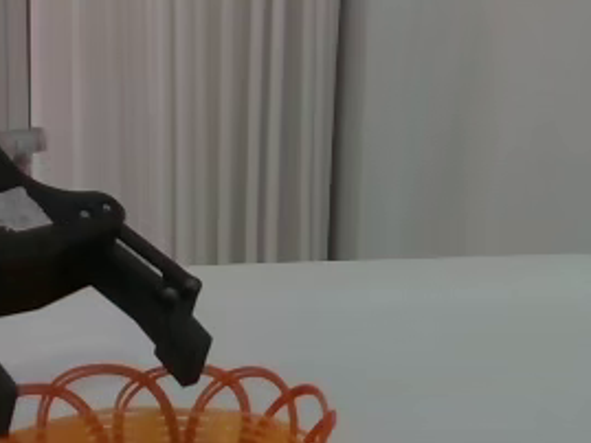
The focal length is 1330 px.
[request] Which is farther from the spot the photo was taken from, the point at (306, 319) or the point at (95, 95)?
[reply] The point at (95, 95)
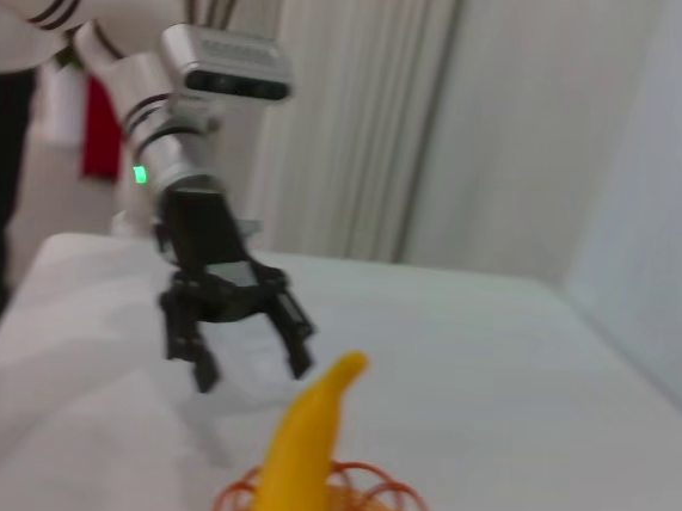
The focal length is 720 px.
[request] Which is farther from the spot the photo was taken from, the point at (456, 114) or the point at (59, 134)?
[reply] The point at (59, 134)
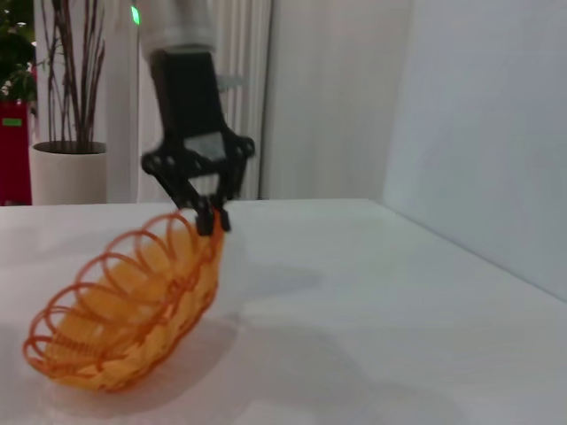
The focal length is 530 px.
[request] Which is farther from the spot the photo was taken from, the point at (90, 176) or the point at (342, 87)?
[reply] The point at (90, 176)
